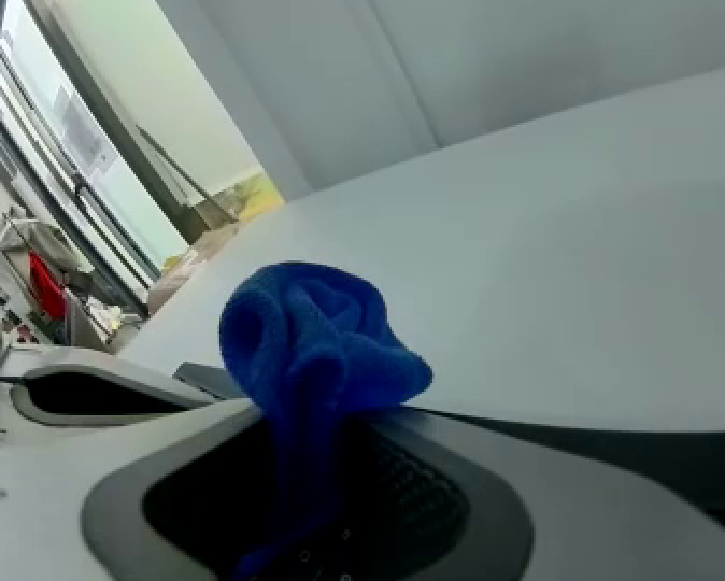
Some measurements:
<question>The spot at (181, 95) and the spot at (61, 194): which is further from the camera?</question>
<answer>The spot at (61, 194) is farther.</answer>
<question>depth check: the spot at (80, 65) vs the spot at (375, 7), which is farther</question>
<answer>The spot at (80, 65) is further.</answer>
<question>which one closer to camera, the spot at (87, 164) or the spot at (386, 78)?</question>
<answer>Pretty sure it's the spot at (386, 78).</answer>
